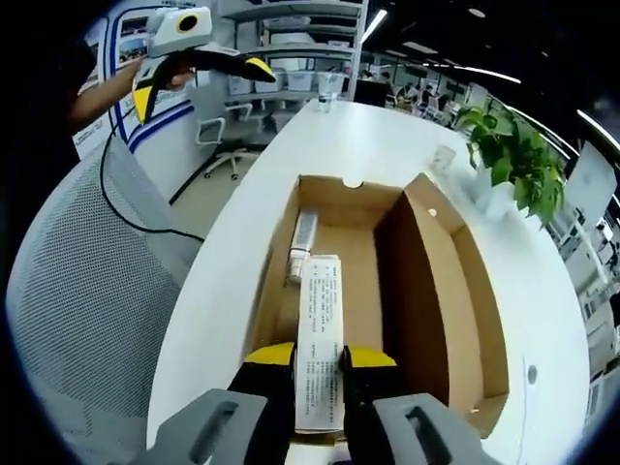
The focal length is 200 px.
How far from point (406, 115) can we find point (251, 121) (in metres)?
1.576

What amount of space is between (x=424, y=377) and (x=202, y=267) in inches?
12.05

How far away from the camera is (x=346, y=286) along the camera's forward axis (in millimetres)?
263

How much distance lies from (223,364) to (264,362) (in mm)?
153

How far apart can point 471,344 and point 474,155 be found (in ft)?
1.902

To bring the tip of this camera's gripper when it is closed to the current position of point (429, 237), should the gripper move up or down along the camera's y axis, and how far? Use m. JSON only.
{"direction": "up", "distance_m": 0.069}

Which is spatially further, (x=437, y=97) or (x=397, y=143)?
(x=437, y=97)

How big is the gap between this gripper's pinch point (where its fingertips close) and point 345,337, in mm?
105

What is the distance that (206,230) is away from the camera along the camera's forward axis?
1.335m

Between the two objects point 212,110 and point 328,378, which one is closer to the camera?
point 328,378

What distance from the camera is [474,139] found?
353 mm

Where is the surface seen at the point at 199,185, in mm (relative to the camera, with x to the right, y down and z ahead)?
(-1154, -613, 1660)

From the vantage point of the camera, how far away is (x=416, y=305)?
0.641ft

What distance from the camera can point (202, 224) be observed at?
4.483 ft

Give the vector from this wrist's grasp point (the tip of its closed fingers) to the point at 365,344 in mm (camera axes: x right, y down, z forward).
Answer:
(43, 55, 88)

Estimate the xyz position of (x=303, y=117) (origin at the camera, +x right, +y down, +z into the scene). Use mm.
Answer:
(-68, -582, 770)

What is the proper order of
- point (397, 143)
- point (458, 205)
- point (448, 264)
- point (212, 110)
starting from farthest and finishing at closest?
point (212, 110), point (397, 143), point (458, 205), point (448, 264)

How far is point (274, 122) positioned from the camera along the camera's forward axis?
207.9cm

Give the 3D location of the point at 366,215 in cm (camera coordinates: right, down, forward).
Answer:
(7.4, -5.2, 31.0)

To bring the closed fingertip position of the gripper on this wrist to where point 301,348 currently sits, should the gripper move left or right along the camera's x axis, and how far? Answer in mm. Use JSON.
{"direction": "left", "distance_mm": 21}

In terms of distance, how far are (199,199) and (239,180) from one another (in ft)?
1.368

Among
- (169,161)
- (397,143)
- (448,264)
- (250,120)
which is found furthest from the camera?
(250,120)

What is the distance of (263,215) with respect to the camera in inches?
13.40

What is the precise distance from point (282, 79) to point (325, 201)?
219.4 cm

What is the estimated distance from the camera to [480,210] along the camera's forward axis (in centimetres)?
43.9

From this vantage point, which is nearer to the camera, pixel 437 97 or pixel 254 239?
pixel 254 239

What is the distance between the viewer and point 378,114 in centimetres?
98.9
